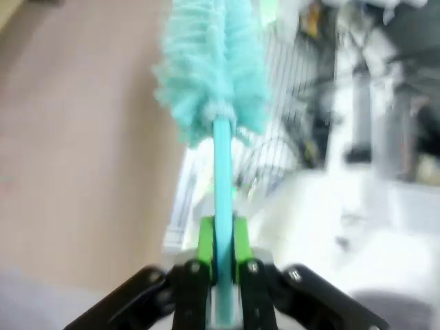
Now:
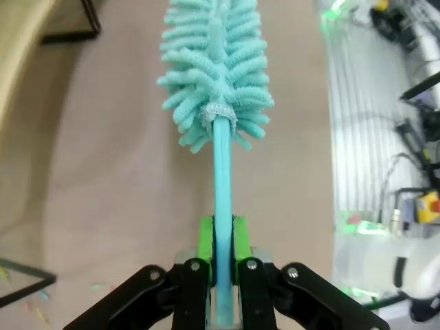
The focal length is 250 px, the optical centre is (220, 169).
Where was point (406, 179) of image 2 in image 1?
[279, 158]
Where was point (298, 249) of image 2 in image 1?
[145, 178]
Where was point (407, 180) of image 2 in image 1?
[280, 159]
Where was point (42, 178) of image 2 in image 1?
out of view
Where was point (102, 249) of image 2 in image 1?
[10, 151]
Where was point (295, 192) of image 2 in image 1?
[152, 135]
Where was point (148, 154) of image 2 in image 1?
[54, 87]
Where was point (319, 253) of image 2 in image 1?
[162, 186]
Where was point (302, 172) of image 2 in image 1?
[161, 122]
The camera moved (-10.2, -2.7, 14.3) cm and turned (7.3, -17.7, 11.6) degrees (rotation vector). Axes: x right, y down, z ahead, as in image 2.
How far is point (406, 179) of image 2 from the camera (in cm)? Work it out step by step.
Match in image 1: (279, 158)
Lens distortion: too large to triangulate
Estimated depth ≈ 58.1 cm
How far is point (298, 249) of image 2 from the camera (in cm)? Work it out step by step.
Match in image 1: (145, 178)
Lens distortion: too large to triangulate
Estimated depth ≈ 35.2 cm
